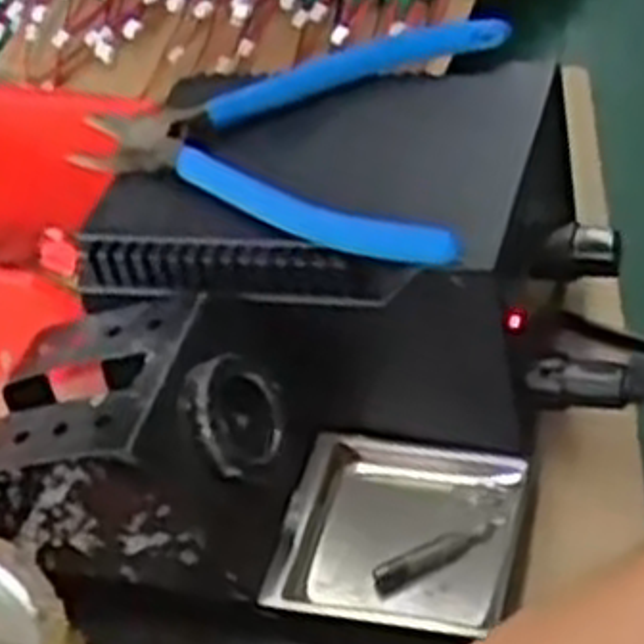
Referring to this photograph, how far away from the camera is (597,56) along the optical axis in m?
0.697

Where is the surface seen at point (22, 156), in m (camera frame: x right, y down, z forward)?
(-0.121, -0.067, 0.564)

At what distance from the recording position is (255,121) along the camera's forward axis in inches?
18.36

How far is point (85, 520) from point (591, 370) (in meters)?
0.168

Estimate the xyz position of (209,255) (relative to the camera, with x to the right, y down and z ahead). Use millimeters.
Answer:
(-34, -20, 426)

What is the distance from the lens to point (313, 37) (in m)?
0.628

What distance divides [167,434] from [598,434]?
0.144 metres

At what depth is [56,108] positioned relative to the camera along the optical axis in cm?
55.3

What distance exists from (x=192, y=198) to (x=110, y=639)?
13.7 cm

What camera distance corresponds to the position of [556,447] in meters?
0.451

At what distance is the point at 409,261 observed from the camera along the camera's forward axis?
1.311 feet

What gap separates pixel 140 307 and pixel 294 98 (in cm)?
9.6

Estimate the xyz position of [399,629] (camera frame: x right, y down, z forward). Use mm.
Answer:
(21, 85, 394)

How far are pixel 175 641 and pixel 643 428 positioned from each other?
0.159m

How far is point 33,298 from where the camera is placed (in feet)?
1.512

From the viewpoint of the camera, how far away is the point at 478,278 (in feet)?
1.300

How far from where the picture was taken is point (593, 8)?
0.710 meters

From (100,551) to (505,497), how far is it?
128 mm
